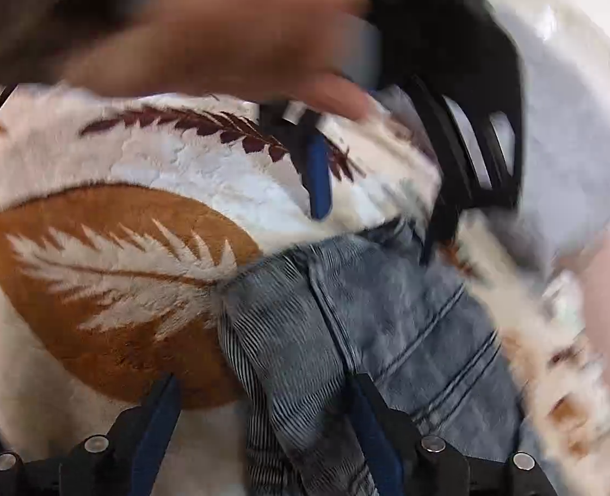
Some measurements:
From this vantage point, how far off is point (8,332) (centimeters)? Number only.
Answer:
9
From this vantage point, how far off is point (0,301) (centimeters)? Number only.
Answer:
9
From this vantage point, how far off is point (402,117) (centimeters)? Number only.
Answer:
43
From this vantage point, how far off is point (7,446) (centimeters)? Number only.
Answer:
6
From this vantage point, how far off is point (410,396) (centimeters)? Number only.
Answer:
14
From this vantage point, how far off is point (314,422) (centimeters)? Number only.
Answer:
11
